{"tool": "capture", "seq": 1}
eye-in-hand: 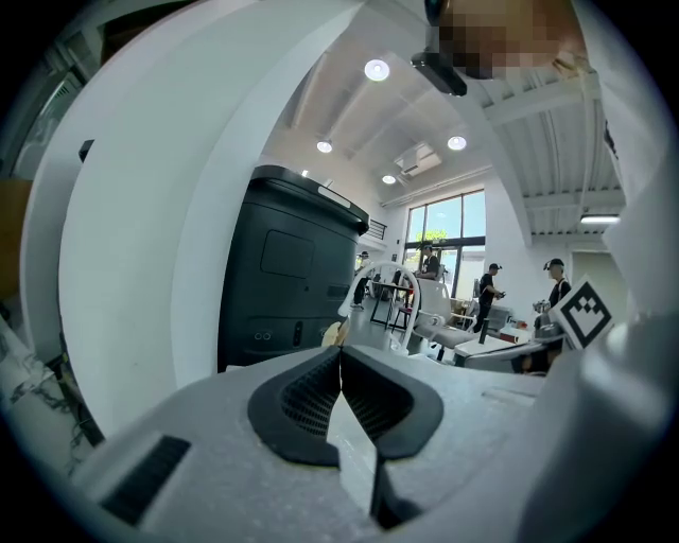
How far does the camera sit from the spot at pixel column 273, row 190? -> ~0.406 m
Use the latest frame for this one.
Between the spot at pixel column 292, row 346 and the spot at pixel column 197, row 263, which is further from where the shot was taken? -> the spot at pixel column 292, row 346
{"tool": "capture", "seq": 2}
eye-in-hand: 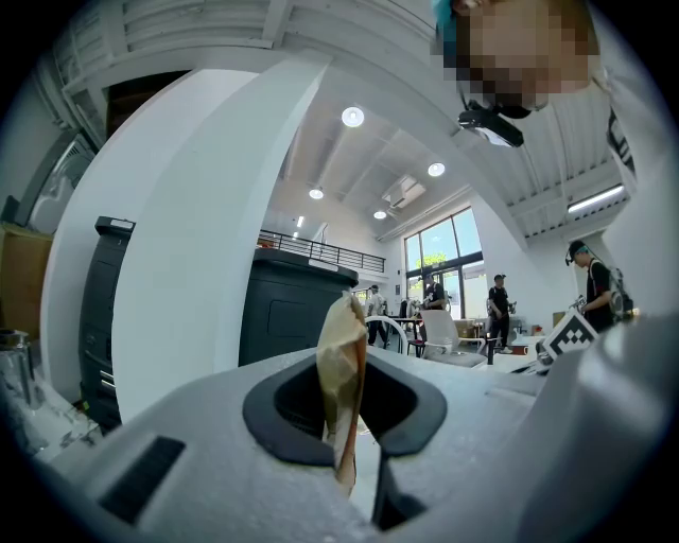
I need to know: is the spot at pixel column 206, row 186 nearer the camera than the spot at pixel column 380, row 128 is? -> yes
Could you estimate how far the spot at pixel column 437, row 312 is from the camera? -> ~1.519 m
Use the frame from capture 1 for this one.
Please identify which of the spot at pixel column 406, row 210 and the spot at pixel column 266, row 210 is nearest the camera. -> the spot at pixel column 266, row 210
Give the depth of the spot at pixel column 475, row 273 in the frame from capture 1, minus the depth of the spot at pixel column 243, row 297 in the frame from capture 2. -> 3.326 m
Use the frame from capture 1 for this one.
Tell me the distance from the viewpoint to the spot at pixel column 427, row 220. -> ~5.391 m
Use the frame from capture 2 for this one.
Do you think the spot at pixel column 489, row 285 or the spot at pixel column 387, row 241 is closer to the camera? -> the spot at pixel column 489, row 285
